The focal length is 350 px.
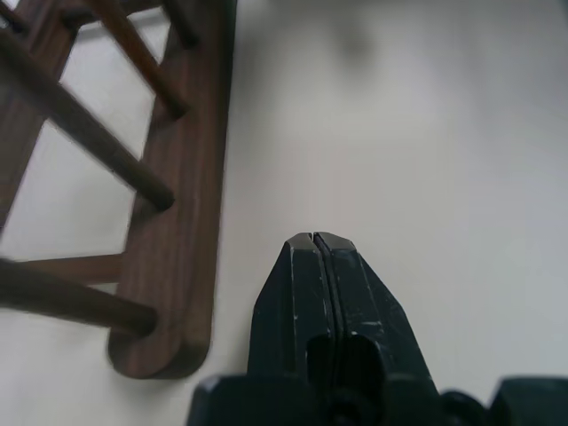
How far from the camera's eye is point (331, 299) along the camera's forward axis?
6.6 centimetres

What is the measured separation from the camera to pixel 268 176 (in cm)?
12.3

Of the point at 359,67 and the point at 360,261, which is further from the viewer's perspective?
the point at 359,67

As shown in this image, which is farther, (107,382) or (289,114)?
(289,114)

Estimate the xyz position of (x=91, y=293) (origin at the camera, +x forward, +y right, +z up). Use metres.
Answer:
(0.077, -0.043, -0.018)

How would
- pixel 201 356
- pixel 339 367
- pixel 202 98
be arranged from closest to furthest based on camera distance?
pixel 339 367
pixel 201 356
pixel 202 98

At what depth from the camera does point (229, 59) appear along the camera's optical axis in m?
0.15

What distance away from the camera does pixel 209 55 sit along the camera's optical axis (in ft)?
0.45

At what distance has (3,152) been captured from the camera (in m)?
0.15

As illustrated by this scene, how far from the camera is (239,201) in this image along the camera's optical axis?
0.12 metres

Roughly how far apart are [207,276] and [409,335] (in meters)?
0.06

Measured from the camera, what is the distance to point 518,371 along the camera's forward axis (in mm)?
86

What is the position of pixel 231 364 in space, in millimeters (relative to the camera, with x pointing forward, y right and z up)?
(100, -15, -43)

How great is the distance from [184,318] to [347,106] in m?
0.09

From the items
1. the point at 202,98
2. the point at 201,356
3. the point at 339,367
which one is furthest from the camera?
the point at 202,98

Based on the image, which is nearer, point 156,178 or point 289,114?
point 156,178

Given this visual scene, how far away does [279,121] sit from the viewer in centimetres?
13.3

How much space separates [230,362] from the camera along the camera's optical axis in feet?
0.33

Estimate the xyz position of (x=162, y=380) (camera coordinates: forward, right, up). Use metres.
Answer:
(0.103, -0.036, -0.049)

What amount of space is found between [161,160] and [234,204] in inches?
1.12

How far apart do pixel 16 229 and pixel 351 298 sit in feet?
0.46
